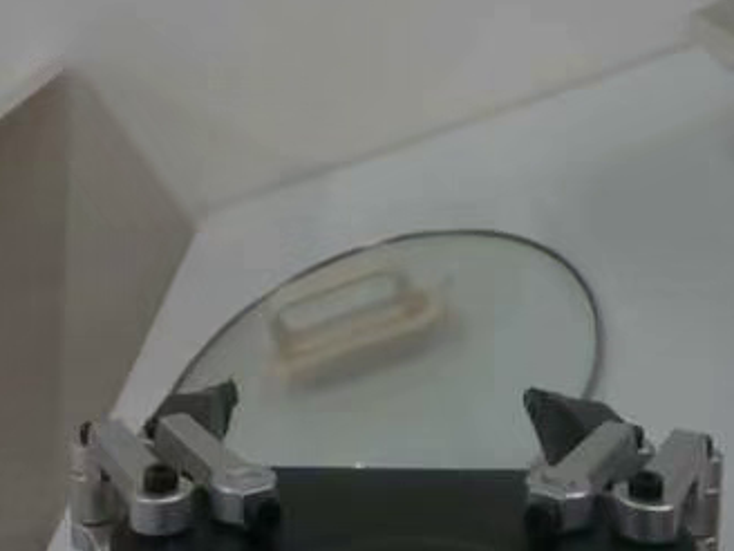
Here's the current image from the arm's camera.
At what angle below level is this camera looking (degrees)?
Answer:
31
